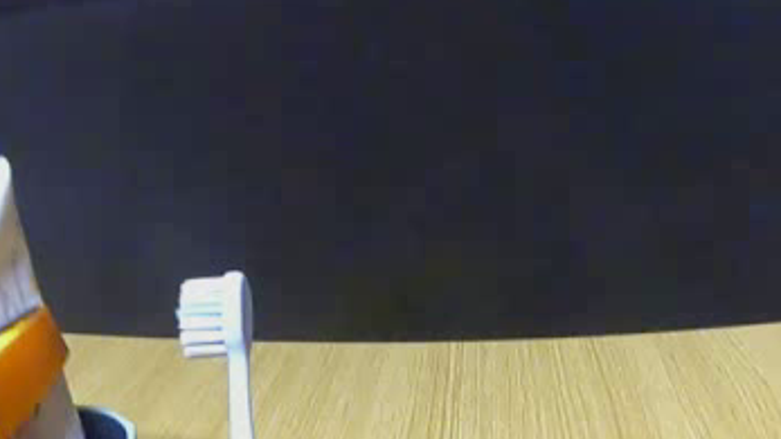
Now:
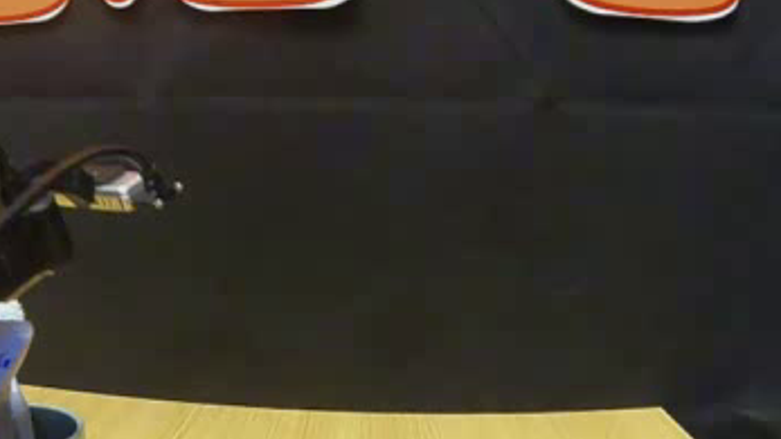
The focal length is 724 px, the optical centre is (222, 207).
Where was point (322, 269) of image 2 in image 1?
[631, 170]
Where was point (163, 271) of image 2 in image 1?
[426, 189]
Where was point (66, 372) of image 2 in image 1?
[298, 325]
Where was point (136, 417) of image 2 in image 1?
[388, 368]
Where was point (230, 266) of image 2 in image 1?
[515, 176]
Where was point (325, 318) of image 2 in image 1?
[631, 232]
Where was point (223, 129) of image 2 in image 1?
out of view
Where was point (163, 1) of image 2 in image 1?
out of view
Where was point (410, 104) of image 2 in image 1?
out of view
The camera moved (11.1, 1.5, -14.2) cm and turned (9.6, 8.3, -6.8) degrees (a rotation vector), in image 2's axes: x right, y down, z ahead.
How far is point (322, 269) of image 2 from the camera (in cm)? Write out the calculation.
Same point in image 1: (631, 170)
Lens distortion: too large to triangulate
Depth by eye ≈ 56.8 cm
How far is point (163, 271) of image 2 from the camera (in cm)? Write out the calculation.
Same point in image 1: (426, 189)
Lens distortion: too large to triangulate
Depth by eye ≈ 60.5 cm
